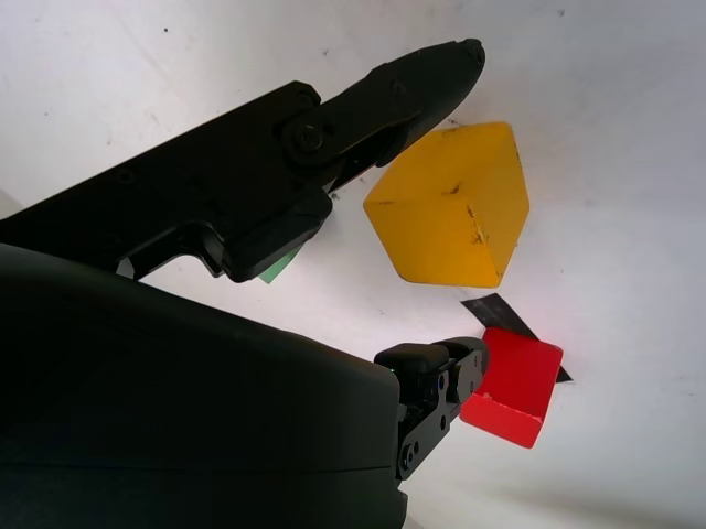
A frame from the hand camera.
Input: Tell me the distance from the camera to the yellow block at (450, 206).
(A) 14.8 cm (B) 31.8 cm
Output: A
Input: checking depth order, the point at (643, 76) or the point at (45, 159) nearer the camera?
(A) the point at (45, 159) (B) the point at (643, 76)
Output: B
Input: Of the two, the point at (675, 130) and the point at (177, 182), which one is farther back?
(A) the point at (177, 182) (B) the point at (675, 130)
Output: B
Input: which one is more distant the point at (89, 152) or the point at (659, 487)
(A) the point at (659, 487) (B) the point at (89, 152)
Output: B
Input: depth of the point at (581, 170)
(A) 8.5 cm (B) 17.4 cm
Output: B
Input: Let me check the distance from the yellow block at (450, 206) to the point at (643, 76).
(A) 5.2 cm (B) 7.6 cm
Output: B
